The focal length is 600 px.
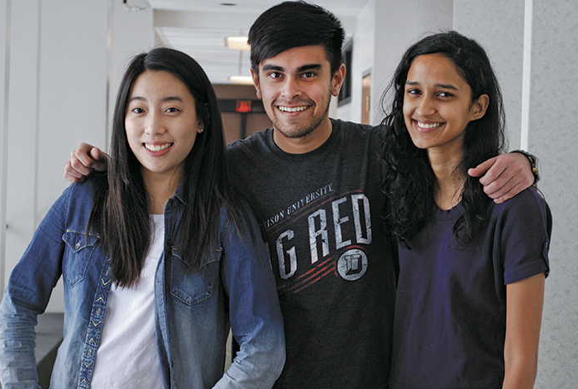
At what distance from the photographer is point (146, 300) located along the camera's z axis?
133 cm

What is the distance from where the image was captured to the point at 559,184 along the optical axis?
223 centimetres

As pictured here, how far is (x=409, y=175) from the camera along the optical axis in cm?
149

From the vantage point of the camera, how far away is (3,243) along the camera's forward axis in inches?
118

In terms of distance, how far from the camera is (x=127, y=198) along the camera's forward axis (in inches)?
55.2

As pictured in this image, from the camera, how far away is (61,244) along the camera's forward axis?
138cm

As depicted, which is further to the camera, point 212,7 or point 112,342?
point 212,7

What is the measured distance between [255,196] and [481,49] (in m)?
0.65

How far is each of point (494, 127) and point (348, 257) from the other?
0.47m

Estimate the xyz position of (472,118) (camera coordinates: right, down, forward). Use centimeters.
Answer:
(43, -18, 142)

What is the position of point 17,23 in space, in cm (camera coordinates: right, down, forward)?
(-152, -96, 335)

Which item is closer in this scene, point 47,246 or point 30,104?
point 47,246

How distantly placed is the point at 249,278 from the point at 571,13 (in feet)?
5.35

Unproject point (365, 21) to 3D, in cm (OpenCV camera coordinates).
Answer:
(86, -196, 686)

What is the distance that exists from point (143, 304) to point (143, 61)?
1.83 ft

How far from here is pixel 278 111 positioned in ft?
5.18

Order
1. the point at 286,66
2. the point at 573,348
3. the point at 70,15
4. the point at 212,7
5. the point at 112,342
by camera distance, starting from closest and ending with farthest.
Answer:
the point at 112,342
the point at 286,66
the point at 573,348
the point at 70,15
the point at 212,7

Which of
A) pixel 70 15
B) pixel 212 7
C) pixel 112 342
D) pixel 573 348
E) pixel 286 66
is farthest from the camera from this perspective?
pixel 212 7

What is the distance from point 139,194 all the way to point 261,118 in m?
15.8

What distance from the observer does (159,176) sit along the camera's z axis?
146cm

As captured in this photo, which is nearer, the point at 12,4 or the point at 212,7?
the point at 12,4

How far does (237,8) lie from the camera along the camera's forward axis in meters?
7.43

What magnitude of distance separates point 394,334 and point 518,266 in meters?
0.38
